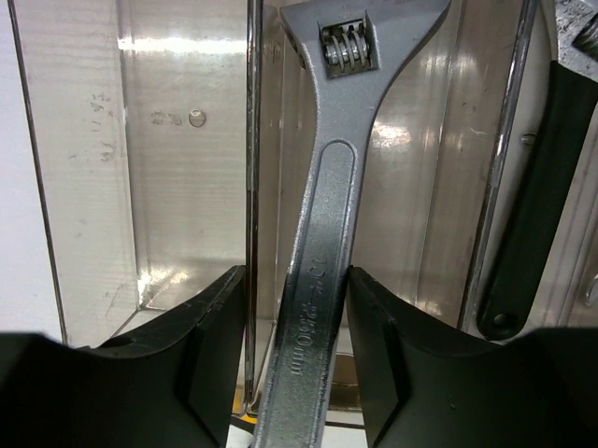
When you look at this photo, can you tell me which of the two, the silver adjustable spanner at column 323, row 232 or the black-handled spanner at column 528, row 215, is positioned farther away from the camera that took it?
A. the black-handled spanner
B. the silver adjustable spanner
Answer:
A.
I want to know how far point column 281, row 86 is from the camera.
A. 28.1 centimeters
B. 17.0 centimeters
Answer:
B.
Is point column 381, row 75 nearer to the camera than point column 547, row 101, or the other way round?
A. point column 381, row 75
B. point column 547, row 101
Answer:
A.
distance camera point column 207, row 89
A. 17.4 centimeters
B. 4.3 centimeters
C. 8.7 centimeters
D. 2.2 centimeters
Answer:
A.
Let me know the depth of point column 374, row 348.
A. 16.4 centimeters
B. 9.3 centimeters
Answer:
B.
